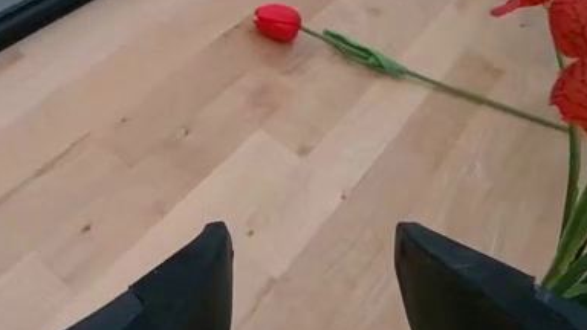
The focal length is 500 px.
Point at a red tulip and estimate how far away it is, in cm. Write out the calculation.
Location: (277, 16)
Edges: (256, 19), (300, 25)
Size in the image = sqrt((300 - 256)^2 + (25 - 19)^2) = 44 px
Physical size: about 4.4 cm
Distance = focal length * physical size / size in the image = 500 * 4.4 / 44 = 50.0 cm
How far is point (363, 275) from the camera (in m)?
0.396
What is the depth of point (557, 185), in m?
0.499
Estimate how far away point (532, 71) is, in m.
0.586
